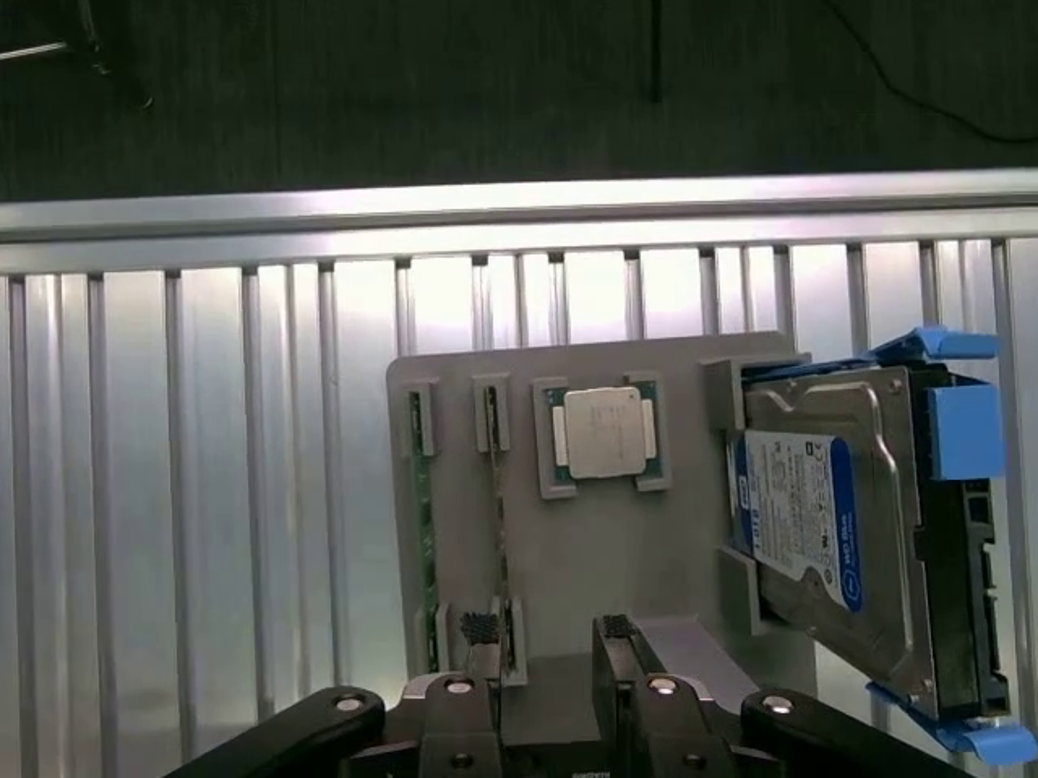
Counting objects from the left edge of the photo, would the square silver processor chip seen at 604,417 be counted before the hard drive?

yes

If the camera pans left, does the hard drive leave the frame later or earlier than whatever is at the centre right now?

earlier

Were the two exactly the same model, which would appear tinier in this gripper's view, the hard drive or the square silver processor chip seen at 604,417?

the square silver processor chip

